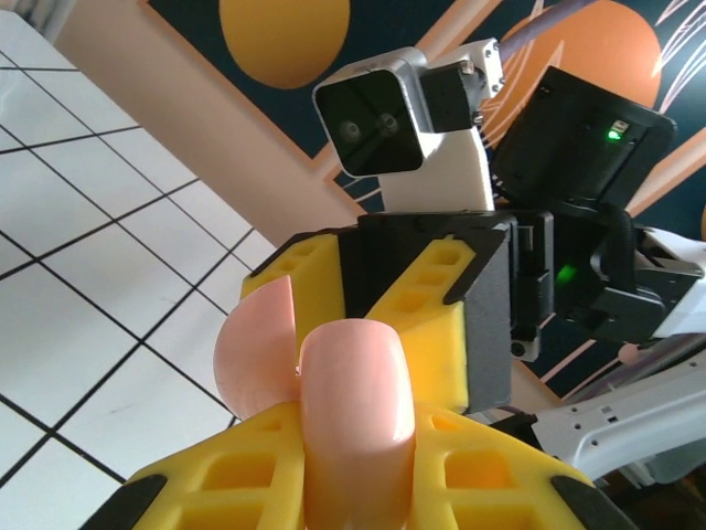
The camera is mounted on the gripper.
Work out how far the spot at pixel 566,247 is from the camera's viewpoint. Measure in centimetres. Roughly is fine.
25 cm.
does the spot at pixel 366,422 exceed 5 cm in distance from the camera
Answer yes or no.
Yes.
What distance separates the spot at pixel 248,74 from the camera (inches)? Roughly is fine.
24 in.
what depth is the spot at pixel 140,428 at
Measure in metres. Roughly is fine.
0.30 m.
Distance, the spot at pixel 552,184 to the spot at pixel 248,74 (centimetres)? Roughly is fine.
52 cm.
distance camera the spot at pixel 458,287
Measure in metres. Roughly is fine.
0.12 m.
